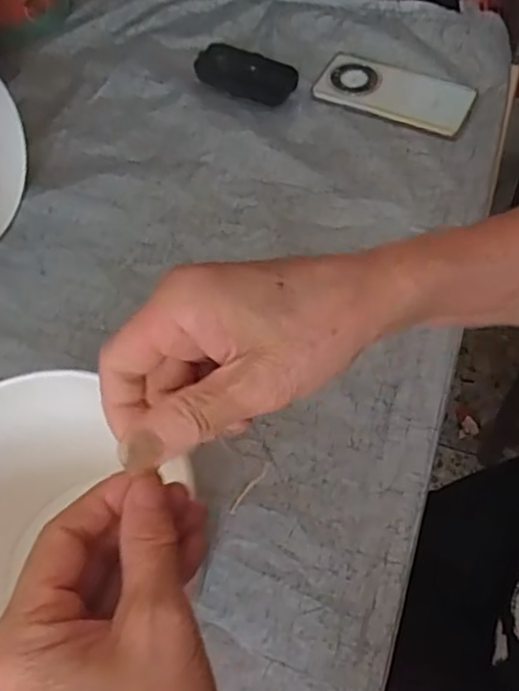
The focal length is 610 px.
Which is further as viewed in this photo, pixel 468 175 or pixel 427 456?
pixel 468 175

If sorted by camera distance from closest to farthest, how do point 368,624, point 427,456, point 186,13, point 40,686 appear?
1. point 40,686
2. point 368,624
3. point 427,456
4. point 186,13

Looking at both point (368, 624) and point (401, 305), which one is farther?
point (368, 624)

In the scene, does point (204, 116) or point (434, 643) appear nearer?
point (434, 643)

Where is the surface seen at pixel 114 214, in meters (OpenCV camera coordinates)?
(-0.132, -0.121, 0.586)

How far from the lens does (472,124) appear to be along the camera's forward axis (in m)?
0.62

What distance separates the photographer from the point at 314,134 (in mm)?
620

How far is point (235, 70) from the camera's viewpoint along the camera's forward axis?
2.164 ft

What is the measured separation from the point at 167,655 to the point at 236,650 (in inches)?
8.02

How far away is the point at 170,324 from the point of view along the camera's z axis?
0.25 meters

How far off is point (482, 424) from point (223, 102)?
2.466 feet

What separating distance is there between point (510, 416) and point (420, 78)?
2.020 ft

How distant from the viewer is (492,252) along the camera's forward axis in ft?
0.92

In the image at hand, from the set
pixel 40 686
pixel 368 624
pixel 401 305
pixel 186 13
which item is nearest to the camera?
pixel 40 686

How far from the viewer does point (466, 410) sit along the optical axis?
1.12 metres

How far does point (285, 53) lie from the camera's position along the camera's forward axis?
68.5 centimetres

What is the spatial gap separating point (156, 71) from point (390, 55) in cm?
25.4

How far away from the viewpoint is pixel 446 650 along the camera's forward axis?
1.360 feet

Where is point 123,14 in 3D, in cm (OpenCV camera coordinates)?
(-15.2, -37.5, 71.5)

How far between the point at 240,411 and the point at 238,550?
0.21 metres

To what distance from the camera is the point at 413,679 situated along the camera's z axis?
1.348ft

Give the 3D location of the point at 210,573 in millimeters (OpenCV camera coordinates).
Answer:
(-32, 155, 423)

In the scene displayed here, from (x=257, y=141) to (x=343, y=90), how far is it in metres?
0.11
